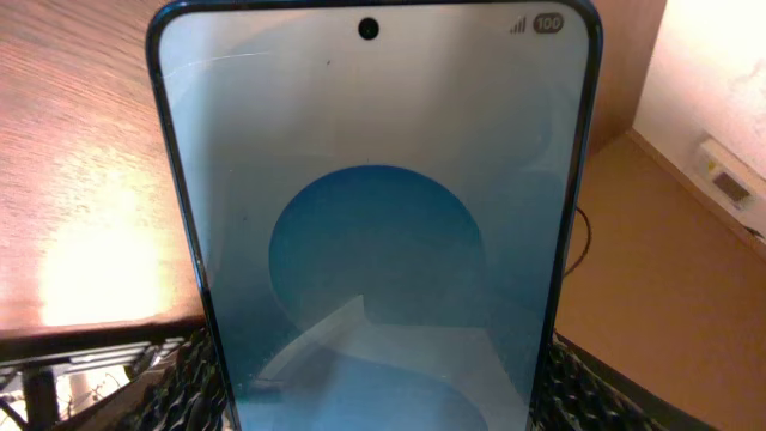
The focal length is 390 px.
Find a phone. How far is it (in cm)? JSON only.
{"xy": [374, 120], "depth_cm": 6.9}
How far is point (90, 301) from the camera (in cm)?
38.4
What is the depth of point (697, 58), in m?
0.525
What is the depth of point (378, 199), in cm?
7.4
